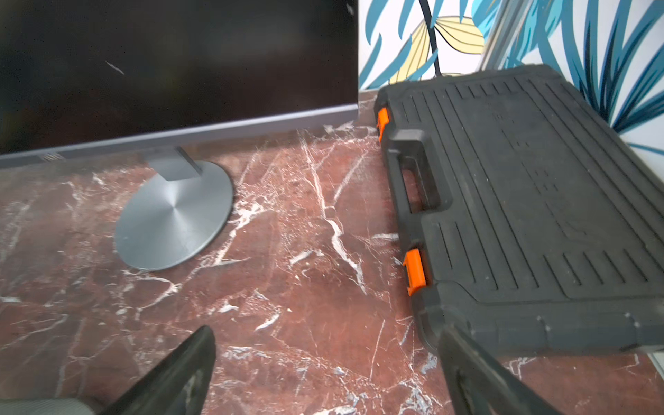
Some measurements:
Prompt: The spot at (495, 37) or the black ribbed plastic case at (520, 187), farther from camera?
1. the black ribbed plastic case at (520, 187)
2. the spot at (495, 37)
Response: 2

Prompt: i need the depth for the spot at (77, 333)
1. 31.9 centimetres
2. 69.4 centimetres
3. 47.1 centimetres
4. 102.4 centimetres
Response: 1

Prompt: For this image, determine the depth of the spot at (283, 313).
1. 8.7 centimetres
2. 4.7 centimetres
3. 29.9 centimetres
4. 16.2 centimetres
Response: 3

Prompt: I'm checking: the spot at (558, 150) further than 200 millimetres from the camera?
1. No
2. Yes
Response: 2

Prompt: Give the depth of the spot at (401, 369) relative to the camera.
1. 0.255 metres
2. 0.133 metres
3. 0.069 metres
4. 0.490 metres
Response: 1

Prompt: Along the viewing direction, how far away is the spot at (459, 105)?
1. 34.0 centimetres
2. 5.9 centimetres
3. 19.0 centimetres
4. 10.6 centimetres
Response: 1

